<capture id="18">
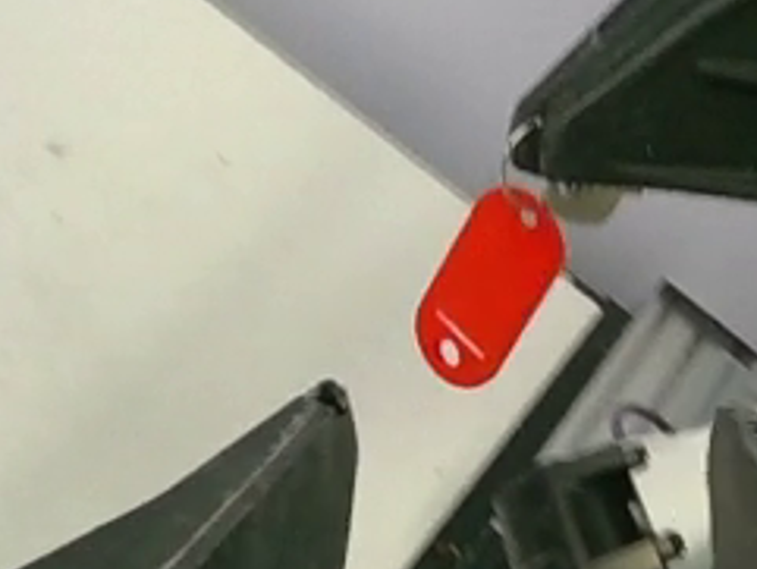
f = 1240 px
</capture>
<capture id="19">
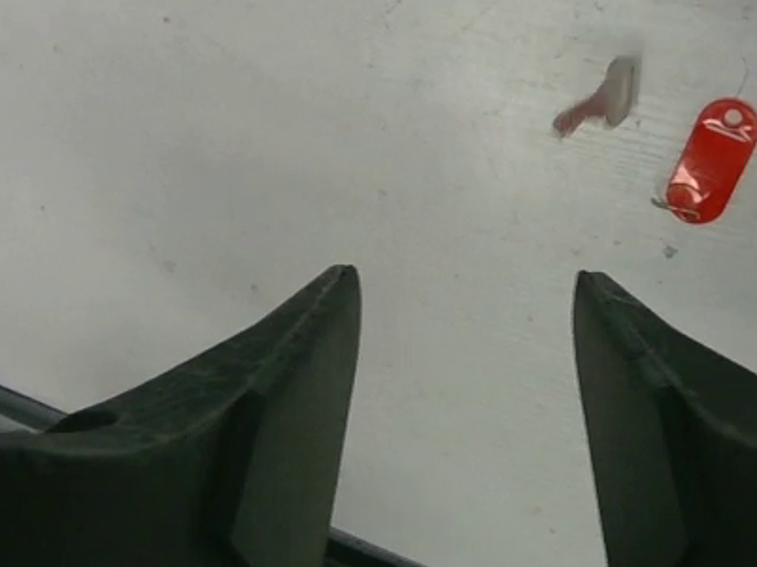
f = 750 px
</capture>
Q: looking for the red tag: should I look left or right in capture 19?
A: right
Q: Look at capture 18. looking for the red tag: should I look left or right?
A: right
